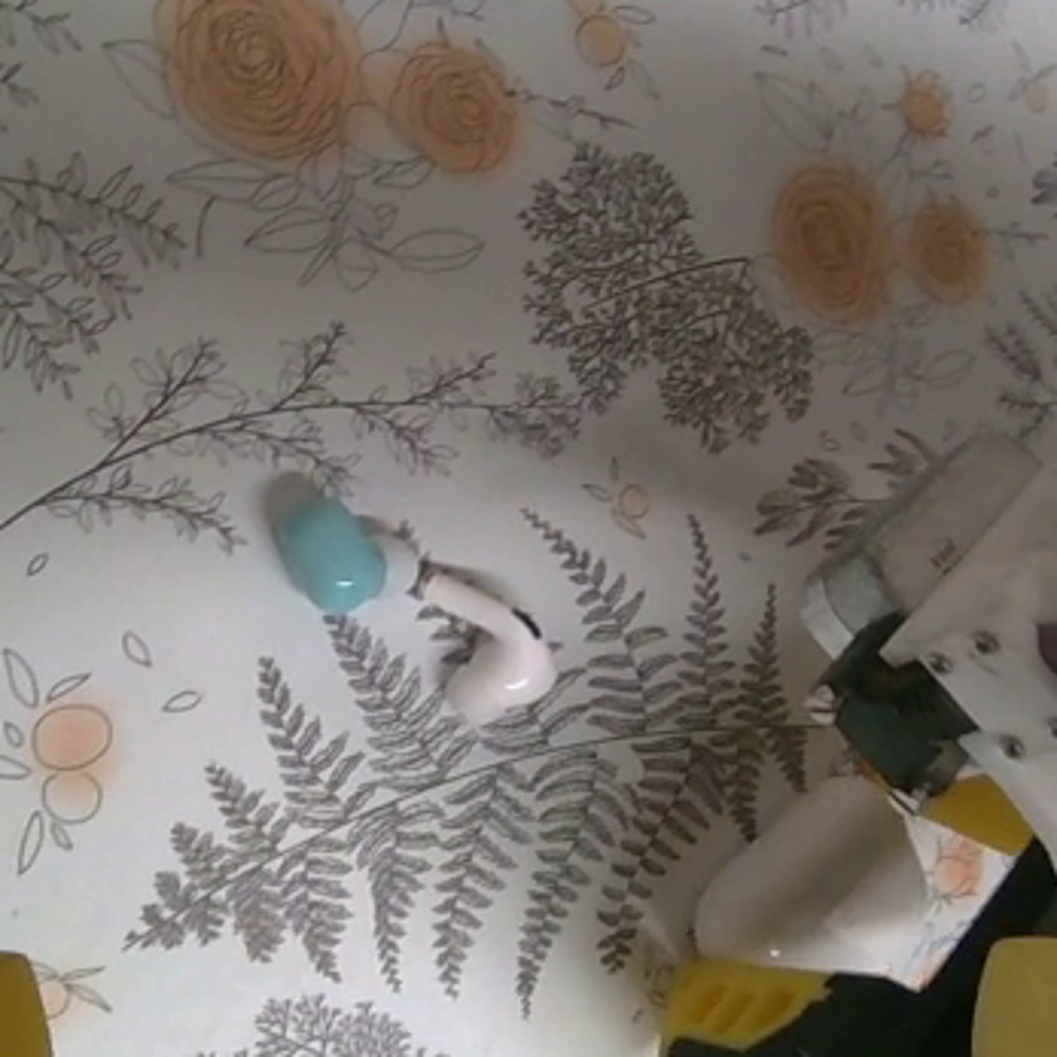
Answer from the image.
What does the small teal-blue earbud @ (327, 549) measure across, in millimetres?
23mm.
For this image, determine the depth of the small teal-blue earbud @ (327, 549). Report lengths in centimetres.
21.2cm.
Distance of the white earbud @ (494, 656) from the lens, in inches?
9.1in.
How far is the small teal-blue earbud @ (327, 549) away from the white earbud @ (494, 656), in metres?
0.041m.
